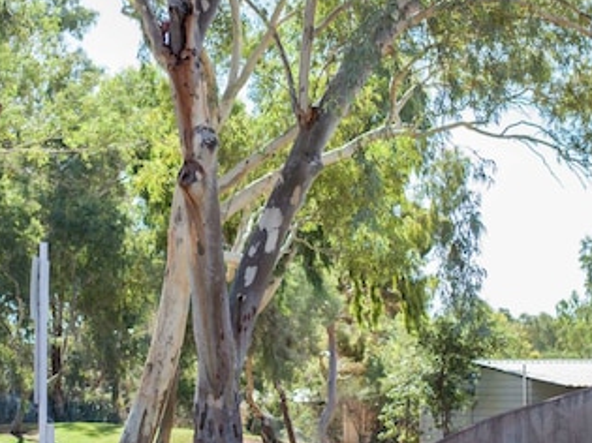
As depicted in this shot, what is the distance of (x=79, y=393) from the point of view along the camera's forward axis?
6219cm

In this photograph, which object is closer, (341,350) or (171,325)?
(171,325)

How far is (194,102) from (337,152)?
4587 millimetres

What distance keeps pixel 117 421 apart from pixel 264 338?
2024 cm

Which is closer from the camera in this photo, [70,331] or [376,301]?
[376,301]

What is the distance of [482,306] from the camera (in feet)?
97.1

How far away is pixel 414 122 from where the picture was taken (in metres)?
19.0

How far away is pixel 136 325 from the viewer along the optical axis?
4680 cm

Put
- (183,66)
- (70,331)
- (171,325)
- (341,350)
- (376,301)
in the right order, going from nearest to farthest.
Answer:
(183,66) → (171,325) → (376,301) → (70,331) → (341,350)

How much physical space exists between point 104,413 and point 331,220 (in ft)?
126

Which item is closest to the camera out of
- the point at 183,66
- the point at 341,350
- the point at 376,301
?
the point at 183,66

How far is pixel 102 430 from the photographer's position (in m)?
44.0

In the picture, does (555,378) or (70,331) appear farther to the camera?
(70,331)

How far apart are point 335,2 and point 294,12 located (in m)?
1.17

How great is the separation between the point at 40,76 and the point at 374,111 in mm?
9403

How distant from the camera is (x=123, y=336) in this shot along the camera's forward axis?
144 feet

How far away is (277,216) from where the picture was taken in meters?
15.9

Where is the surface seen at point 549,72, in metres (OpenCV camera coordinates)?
(3.80, -2.24, 18.60)

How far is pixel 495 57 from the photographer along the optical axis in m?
18.0

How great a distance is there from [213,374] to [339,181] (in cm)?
855

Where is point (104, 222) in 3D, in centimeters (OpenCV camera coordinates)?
(-549, 3, 3485)

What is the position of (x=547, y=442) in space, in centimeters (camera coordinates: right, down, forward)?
(200, 176, 978)

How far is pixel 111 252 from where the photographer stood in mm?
35212
